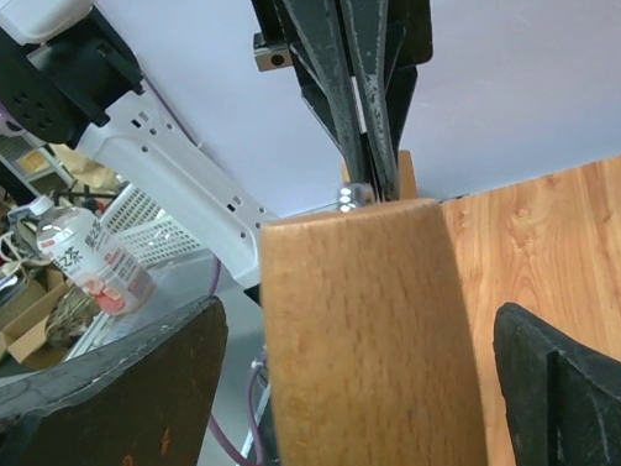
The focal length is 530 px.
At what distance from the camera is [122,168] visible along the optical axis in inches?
18.54

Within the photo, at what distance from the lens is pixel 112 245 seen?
3.002 ft

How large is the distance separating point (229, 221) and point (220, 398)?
0.867 feet

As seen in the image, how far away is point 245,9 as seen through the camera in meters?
0.696

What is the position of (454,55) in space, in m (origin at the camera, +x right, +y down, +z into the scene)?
(0.183, -0.225, 0.655)

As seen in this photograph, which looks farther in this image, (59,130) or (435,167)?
(435,167)

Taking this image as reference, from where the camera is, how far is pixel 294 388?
0.363 feet

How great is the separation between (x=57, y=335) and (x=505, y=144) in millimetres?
1185

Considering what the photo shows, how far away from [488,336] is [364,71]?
1.288 ft

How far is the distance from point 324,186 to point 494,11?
36.4 centimetres

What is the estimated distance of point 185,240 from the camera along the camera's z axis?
3.168 feet

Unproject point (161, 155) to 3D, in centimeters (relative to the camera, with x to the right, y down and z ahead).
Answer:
(-12.2, -6.5, 46.2)

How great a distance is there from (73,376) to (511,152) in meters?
0.710

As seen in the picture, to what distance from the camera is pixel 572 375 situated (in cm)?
8.6

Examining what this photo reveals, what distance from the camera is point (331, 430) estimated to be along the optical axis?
10.7 centimetres

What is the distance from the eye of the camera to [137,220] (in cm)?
111.8

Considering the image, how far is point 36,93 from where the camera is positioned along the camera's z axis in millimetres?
426

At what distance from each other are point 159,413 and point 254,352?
585 millimetres

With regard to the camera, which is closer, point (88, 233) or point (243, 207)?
point (243, 207)

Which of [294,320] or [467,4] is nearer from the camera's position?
[294,320]

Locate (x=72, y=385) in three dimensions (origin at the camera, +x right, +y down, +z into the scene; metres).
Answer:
(-0.038, 0.025, 0.090)

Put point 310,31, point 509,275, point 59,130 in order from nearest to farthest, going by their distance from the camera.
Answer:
point 310,31
point 59,130
point 509,275

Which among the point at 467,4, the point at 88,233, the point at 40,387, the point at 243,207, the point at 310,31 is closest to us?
the point at 40,387
